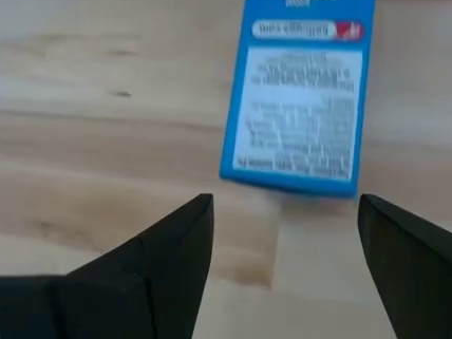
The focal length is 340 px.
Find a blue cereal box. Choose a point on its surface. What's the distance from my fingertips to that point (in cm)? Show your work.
Where the fingertips would meet: at (288, 209), depth ≈ 10.9 cm
Blue cereal box: at (290, 152), depth ≈ 10.8 cm
Forward = object depth - fingertip depth = 10.8 - 10.9 = -0.1 cm
Right of the fingertips ≈ 0.1 cm
Down from the fingertips ≈ -1.8 cm
Total distance = sqrt(forward^2 + right^2 + down^2) = sqrt((-0.1)^2 + 0.1^2 + (-1.8)^2) = 1.8 cm
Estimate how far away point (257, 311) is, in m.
0.17
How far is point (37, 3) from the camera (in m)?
0.24
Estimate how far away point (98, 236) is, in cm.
19.8
